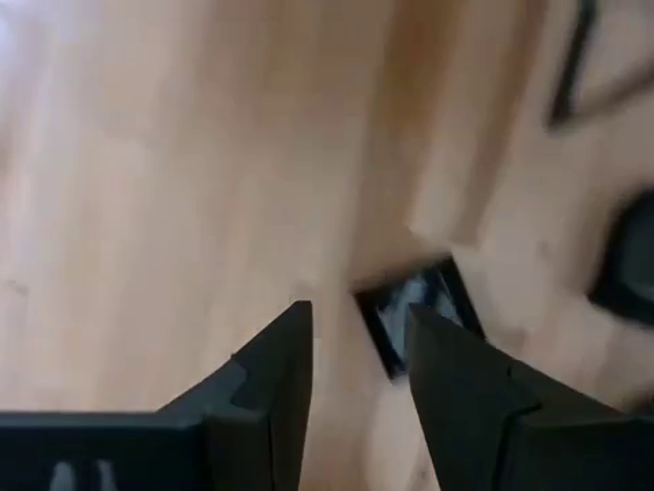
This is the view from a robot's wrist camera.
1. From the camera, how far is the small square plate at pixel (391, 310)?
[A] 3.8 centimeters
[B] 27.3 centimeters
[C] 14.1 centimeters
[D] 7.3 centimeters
B
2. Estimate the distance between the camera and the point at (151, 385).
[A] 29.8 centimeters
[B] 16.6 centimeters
A
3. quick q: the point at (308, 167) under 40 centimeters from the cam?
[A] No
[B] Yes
B
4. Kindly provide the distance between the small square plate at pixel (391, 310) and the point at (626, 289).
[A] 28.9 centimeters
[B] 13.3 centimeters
B
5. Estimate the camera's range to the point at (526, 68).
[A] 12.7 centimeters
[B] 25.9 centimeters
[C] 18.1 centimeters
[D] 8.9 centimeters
B
